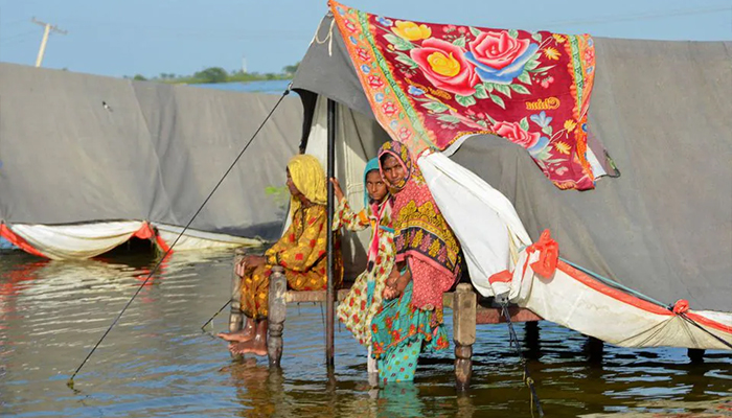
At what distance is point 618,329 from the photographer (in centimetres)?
634

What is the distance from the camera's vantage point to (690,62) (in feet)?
24.2

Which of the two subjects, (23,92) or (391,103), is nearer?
(391,103)

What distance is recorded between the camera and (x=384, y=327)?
258 inches

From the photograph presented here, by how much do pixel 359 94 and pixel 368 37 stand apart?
17.8 inches

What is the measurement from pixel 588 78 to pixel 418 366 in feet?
7.09

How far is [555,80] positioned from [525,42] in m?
0.35

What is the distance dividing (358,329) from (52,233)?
8.45 meters

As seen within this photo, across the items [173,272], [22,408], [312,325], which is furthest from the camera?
[173,272]

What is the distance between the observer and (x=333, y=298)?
23.1 ft

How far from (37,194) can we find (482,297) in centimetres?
908

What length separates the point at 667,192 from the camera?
6941 mm

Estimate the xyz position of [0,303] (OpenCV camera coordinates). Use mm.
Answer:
(-3456, 895, 10719)

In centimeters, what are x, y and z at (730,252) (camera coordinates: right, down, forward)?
(218, 26, 677)

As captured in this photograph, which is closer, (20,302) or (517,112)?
(517,112)

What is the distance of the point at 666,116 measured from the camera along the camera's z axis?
7191 mm

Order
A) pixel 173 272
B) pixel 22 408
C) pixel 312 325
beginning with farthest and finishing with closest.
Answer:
pixel 173 272 > pixel 312 325 > pixel 22 408

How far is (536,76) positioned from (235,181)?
10083mm

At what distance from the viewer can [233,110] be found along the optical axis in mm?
17516

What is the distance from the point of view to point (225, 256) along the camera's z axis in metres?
14.8

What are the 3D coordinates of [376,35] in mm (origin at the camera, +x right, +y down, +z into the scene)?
(68, -1075, 6996)

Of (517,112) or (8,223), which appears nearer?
(517,112)

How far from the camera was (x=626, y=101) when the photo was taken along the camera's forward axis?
7188 mm
